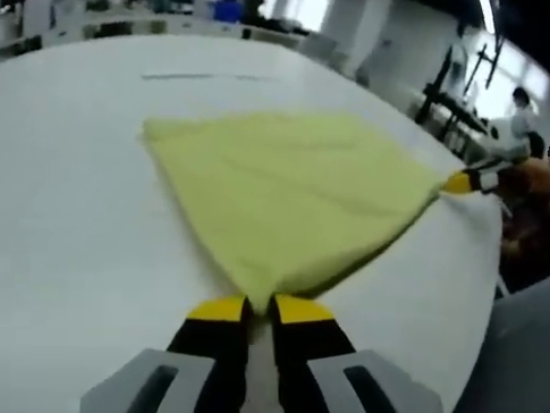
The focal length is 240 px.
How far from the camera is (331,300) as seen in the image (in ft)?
0.481

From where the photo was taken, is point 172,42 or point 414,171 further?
point 172,42

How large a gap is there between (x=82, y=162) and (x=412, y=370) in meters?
0.310

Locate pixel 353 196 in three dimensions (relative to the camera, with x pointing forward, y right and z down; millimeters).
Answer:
(220, 74, -9)

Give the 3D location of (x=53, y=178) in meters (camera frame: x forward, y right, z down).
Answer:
(0.138, -0.184, -0.021)

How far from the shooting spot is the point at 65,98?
0.742ft

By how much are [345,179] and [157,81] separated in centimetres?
33.0

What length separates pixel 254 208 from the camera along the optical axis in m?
0.174

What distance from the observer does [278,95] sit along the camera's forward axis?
1.305 ft

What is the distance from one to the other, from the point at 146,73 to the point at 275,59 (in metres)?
0.477

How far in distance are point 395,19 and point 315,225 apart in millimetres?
5093

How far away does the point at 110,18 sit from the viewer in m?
1.274

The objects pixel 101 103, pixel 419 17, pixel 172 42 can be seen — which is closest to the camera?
pixel 101 103

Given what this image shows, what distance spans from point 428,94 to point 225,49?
780 millimetres

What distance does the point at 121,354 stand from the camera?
86 mm

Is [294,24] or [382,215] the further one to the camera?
[294,24]

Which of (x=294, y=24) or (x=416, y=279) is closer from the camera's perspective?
(x=416, y=279)

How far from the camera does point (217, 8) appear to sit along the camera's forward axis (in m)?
1.887

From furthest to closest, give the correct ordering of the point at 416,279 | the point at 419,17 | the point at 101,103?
1. the point at 419,17
2. the point at 101,103
3. the point at 416,279

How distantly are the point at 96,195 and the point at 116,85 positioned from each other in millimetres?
255

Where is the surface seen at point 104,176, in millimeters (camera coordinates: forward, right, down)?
(160, -138, -23)

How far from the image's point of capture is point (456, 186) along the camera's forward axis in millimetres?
300

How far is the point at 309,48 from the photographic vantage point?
7.058ft
